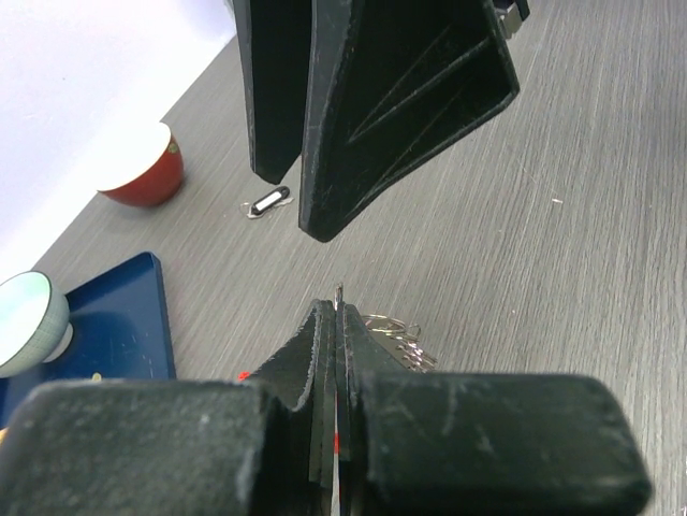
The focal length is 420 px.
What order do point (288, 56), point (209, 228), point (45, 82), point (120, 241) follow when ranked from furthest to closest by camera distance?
1. point (45, 82)
2. point (120, 241)
3. point (209, 228)
4. point (288, 56)

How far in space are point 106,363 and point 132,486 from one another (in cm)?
44.8

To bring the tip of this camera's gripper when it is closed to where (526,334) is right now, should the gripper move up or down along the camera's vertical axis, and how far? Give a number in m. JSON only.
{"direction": "down", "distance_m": 0.034}

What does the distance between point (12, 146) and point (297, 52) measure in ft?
1.876

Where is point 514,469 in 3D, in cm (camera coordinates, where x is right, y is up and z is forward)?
(1.2, -1.5, 3.0)

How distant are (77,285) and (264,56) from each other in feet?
1.531

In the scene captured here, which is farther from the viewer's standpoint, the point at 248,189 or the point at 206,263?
the point at 248,189

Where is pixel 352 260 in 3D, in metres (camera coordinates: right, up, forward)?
(0.007, 0.000, 0.385)

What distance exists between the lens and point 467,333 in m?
0.310

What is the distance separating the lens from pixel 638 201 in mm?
326

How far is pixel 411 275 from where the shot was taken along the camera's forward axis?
0.355m

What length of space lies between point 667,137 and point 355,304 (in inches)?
11.73

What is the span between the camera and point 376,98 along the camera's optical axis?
0.120m

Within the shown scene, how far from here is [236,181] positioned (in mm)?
513

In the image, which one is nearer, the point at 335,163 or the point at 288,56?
the point at 335,163

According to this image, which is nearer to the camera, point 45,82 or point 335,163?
point 335,163

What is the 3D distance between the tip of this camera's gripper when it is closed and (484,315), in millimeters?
198

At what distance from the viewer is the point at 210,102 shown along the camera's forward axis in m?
0.657

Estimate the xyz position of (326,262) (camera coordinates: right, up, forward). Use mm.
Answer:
(-16, -2, 393)

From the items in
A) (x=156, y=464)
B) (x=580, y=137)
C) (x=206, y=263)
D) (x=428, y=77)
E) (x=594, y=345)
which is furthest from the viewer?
(x=206, y=263)

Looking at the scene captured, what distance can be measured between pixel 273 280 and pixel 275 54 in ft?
0.894

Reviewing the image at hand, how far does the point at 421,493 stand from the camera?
0.029m

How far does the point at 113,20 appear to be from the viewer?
623 millimetres

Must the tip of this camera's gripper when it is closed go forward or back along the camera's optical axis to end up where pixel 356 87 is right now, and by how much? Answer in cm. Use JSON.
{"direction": "back", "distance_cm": 3.6}

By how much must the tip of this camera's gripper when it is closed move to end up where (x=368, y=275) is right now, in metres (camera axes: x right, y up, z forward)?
(0.024, 0.005, 0.220)

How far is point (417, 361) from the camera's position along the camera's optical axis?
310 mm

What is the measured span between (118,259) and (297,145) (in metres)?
0.414
